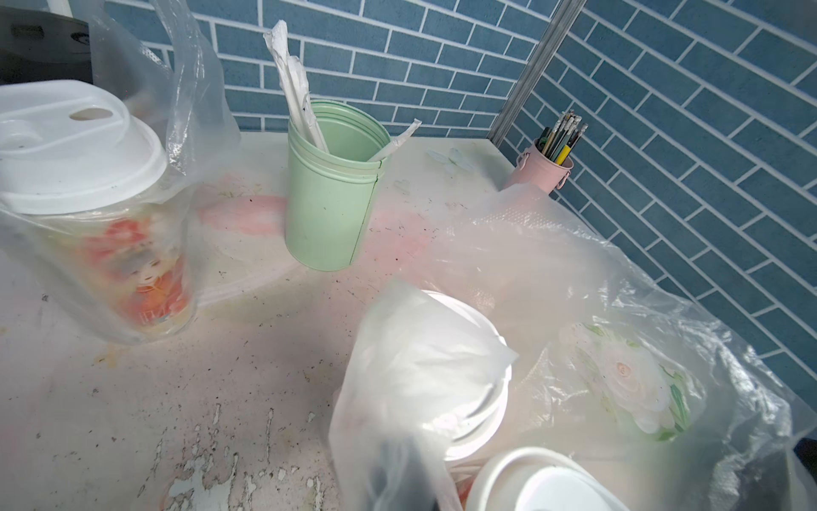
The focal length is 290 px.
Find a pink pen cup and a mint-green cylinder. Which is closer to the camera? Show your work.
Pink pen cup: pixel (537, 171), depth ≈ 58.2 cm
Mint-green cylinder: pixel (333, 182), depth ≈ 29.0 cm
Comparison: 29.0 < 58.2
Closer to the camera: mint-green cylinder
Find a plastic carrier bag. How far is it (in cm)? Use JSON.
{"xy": [109, 258], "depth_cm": 17.7}
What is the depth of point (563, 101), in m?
0.707
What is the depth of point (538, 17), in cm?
64.7
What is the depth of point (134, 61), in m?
0.190
